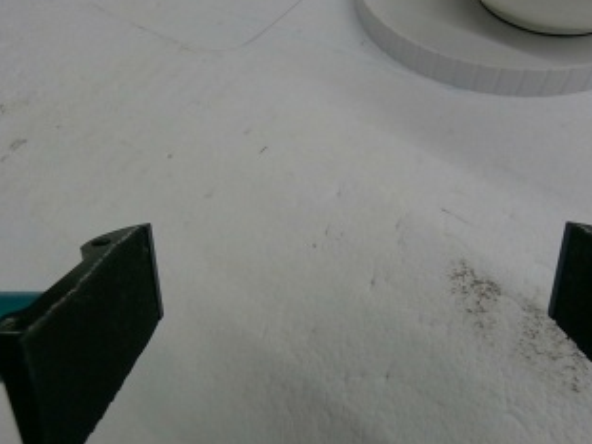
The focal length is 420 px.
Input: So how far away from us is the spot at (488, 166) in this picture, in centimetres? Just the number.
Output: 17.4
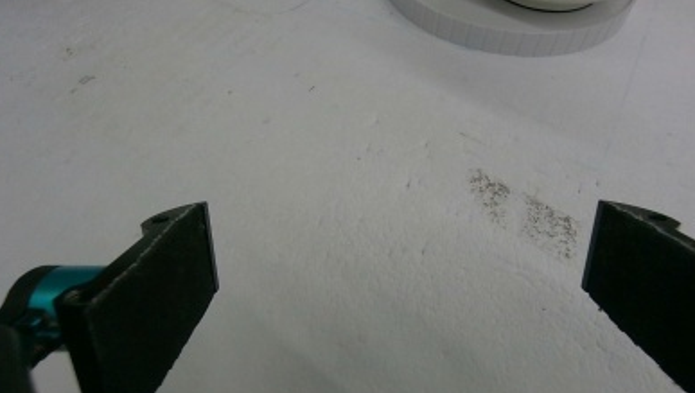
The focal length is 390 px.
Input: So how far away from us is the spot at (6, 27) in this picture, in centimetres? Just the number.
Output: 25.2
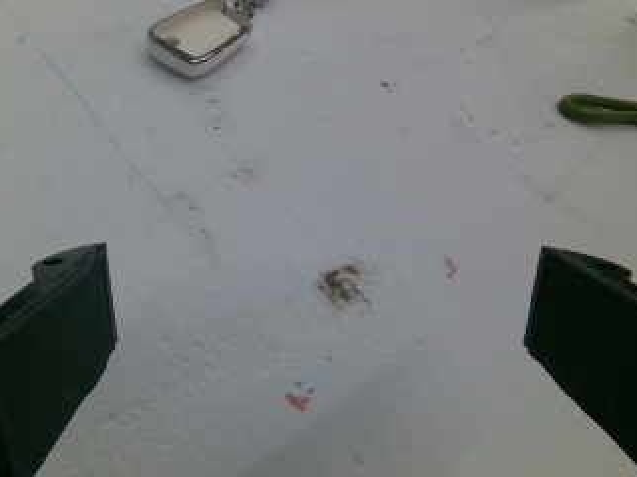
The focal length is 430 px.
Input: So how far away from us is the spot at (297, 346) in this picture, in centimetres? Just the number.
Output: 16.9
